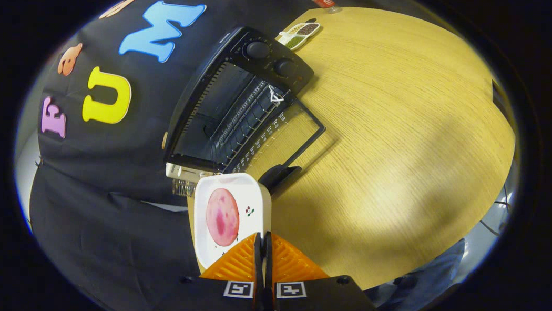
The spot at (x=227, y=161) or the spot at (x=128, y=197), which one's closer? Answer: The spot at (x=227, y=161), it seems.
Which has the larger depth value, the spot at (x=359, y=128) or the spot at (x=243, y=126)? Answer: The farther one is the spot at (x=243, y=126).
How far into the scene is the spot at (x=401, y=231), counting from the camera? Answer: 144 mm.
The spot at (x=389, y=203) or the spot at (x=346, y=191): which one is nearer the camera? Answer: I'd say the spot at (x=389, y=203).
